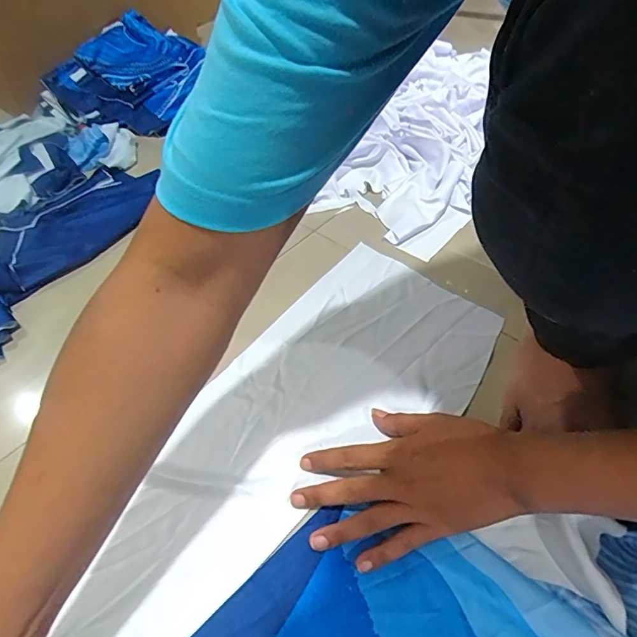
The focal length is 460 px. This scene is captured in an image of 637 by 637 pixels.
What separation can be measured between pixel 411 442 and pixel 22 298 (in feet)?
1.706

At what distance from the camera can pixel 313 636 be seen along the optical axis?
35.8 cm

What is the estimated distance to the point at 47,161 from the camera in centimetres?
76.1

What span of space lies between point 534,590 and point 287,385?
0.902 feet

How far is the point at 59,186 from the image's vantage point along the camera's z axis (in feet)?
2.414

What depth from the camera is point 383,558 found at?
1.249 ft

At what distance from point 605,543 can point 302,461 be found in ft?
0.846

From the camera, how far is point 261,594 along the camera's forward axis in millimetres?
375

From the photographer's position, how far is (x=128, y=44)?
3.012 feet

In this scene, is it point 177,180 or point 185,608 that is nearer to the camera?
point 177,180

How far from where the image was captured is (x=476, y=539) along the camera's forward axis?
392mm

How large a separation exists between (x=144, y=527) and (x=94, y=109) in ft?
2.703

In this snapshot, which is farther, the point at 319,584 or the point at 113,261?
the point at 113,261

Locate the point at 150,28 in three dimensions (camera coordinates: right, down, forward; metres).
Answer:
(-0.359, -0.619, 0.942)

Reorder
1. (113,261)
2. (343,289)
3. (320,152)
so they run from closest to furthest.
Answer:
(320,152)
(343,289)
(113,261)

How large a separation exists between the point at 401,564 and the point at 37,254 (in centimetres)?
60.1

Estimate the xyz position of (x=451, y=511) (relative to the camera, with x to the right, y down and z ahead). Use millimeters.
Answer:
(106, 154, 378)

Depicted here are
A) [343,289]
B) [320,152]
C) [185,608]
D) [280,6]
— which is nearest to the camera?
[280,6]

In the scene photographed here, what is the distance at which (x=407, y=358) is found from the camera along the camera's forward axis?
0.518m

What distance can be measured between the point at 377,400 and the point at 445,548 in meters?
0.147

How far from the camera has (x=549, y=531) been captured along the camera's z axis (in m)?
0.390

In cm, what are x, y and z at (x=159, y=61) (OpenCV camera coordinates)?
(-33.8, -54.5, 94.0)

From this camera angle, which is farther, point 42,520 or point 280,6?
point 42,520
